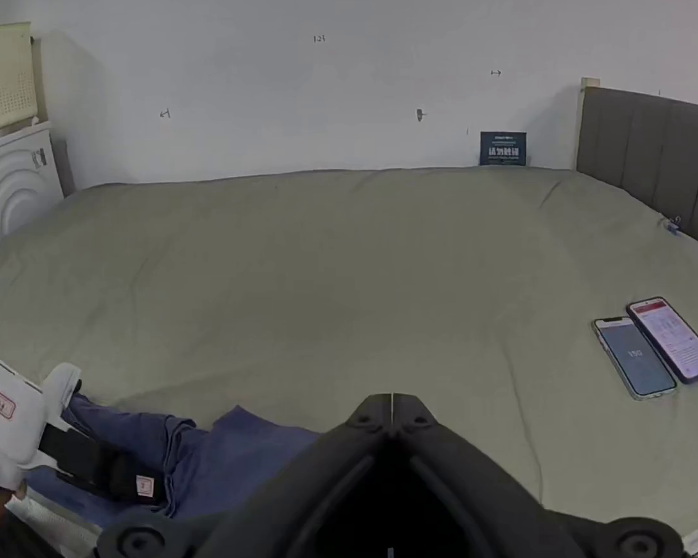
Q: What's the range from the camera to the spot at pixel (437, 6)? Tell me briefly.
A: Estimated at 93.4 cm.
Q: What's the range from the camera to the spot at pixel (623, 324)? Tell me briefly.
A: Estimated at 40.6 cm.
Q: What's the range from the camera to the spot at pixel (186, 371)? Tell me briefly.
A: Estimated at 42.3 cm.
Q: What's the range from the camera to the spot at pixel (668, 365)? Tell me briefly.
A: Estimated at 33.1 cm.
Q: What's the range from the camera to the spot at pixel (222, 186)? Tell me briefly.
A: Estimated at 112.8 cm.
